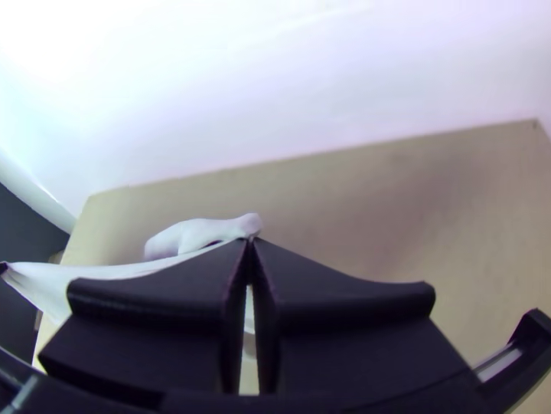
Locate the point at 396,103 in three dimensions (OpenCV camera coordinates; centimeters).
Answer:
(19.0, -15.3, 35.4)

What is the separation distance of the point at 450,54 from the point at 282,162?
1.108ft

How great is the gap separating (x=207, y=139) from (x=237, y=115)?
0.291 ft

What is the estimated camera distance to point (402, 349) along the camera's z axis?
3.7 centimetres

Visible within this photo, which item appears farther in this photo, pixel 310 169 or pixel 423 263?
pixel 310 169

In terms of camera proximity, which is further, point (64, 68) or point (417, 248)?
point (64, 68)

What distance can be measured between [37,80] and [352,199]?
67.7 centimetres

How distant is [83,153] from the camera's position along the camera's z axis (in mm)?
553

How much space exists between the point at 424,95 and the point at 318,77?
0.172m

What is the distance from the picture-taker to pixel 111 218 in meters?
0.597

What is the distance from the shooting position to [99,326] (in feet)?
0.119

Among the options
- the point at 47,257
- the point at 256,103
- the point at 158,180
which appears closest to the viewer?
the point at 256,103

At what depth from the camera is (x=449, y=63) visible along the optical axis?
0.915 ft

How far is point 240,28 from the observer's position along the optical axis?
285 mm

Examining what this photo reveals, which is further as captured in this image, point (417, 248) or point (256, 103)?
point (256, 103)

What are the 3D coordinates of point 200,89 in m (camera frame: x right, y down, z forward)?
(-0.117, -0.186, 0.376)

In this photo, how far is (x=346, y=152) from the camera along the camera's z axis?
0.414 meters

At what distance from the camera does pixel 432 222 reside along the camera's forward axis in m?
0.298

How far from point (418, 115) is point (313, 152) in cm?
19.5

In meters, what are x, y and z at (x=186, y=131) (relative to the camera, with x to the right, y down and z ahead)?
(-0.167, -0.140, 0.459)

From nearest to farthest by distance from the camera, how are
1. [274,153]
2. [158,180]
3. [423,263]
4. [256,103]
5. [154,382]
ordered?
[154,382] < [423,263] < [256,103] < [274,153] < [158,180]

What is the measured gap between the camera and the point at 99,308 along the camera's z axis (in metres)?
0.036

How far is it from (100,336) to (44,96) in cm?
66.3
